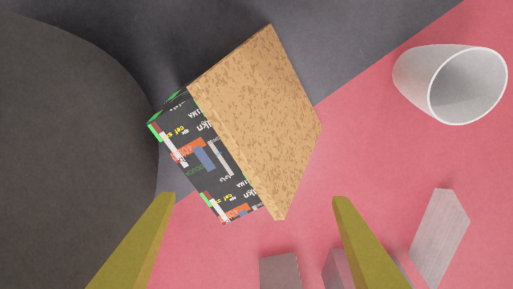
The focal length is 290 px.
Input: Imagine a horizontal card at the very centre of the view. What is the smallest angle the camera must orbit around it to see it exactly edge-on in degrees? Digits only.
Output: 66
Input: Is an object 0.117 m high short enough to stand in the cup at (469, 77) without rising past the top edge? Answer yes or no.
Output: No
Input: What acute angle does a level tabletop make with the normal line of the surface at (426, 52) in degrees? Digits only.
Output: 5
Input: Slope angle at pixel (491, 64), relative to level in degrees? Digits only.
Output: 89
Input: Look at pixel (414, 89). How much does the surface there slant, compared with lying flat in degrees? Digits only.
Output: 88
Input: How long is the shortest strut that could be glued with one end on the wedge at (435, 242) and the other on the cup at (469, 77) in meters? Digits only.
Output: 0.103
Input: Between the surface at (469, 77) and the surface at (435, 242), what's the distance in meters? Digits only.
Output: 0.166
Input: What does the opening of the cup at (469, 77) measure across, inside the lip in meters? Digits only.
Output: 0.049
